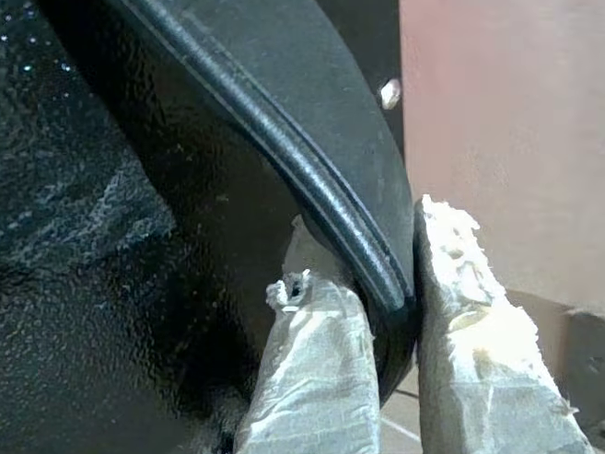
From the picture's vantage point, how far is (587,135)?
0.306m

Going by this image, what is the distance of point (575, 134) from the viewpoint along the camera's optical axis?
30.8 centimetres

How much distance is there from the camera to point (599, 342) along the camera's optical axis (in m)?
0.406

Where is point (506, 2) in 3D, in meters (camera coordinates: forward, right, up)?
(0.284, 0.098, 0.108)

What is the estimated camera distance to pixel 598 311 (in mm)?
387

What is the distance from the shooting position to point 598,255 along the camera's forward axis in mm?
355

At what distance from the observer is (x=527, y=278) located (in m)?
0.406

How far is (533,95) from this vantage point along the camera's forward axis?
30.9cm

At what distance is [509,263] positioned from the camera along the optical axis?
40.7 centimetres

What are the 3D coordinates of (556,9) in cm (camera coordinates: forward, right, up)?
(27.2, 11.8, 10.1)

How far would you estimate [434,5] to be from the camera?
1.013 ft
